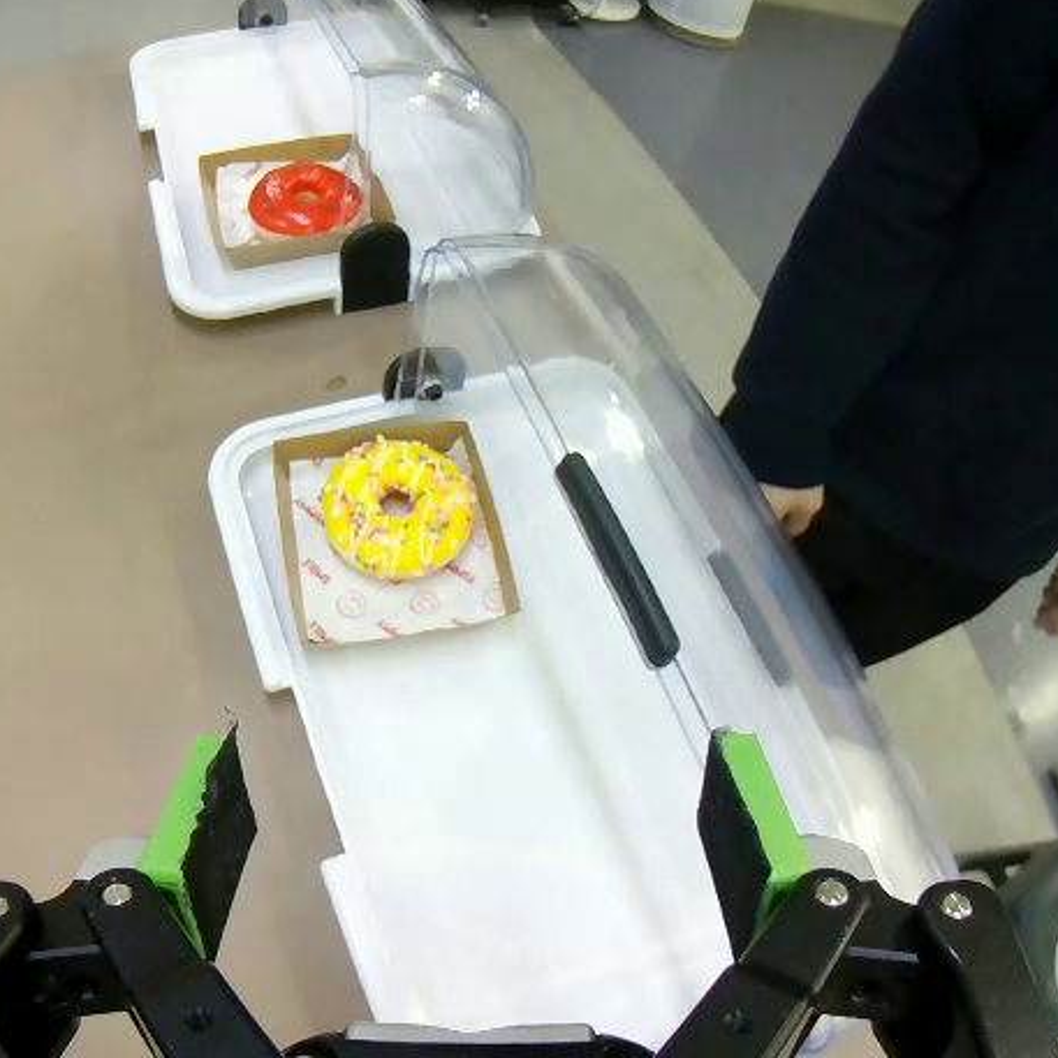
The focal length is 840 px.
The segment joining the red-glazed donut located at 304,200 and the yellow donut located at 392,547 has a length of 32.5 cm.
Measured from the camera, the farther of the yellow donut located at 392,547 and the red-glazed donut located at 304,200 is the red-glazed donut.
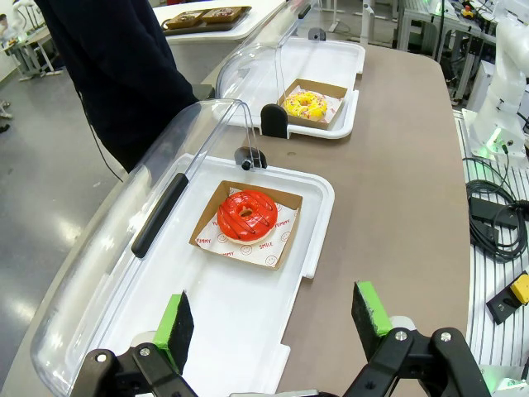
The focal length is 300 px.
The segment joining the yellow sprinkled donut located at 307,105 and the red-glazed donut located at 246,215 has a length of 30.1 cm.
Measured from the camera, the farther of the yellow sprinkled donut located at 307,105 and the red-glazed donut located at 246,215 is the yellow sprinkled donut.
